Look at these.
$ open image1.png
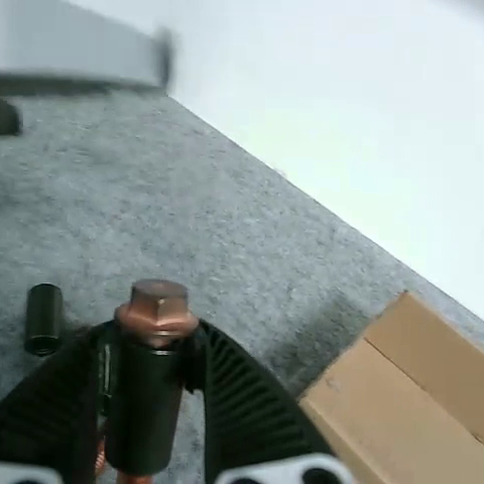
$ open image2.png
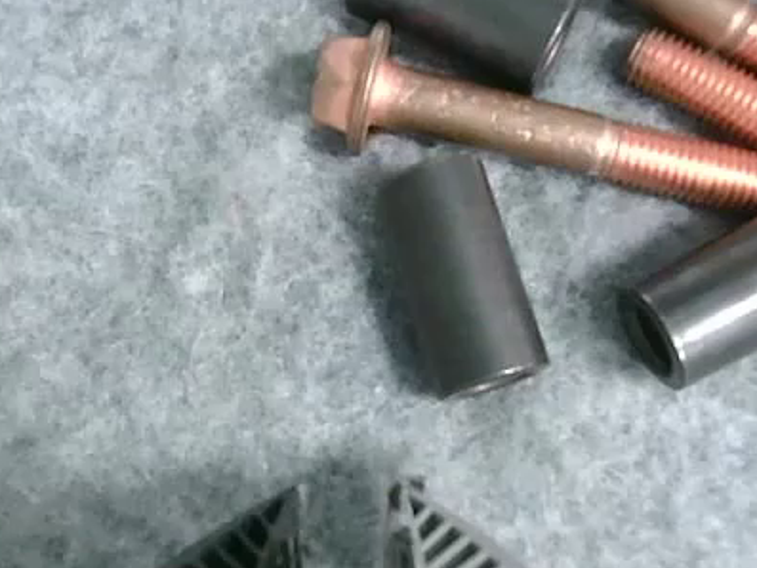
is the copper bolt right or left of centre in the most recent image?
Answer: Right.
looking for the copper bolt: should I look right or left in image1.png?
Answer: Left.
